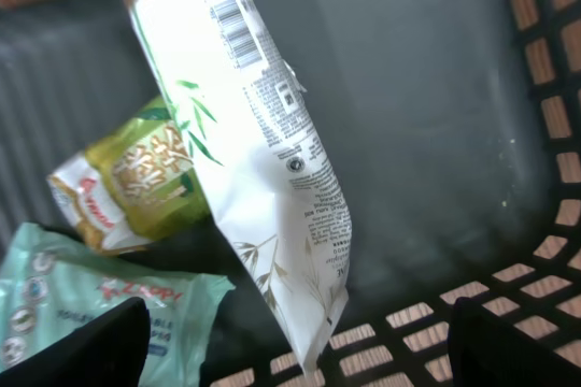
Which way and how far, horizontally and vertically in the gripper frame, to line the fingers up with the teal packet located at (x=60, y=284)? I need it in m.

0.123 m to the left, 0.052 m down

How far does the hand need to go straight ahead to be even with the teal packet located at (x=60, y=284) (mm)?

74 mm

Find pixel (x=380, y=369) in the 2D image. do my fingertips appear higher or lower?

higher

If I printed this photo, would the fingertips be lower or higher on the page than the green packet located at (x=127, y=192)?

lower

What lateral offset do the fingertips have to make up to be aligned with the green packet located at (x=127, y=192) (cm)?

8.3 cm to the left

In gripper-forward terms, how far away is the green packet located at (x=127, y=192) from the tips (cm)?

8.8 cm

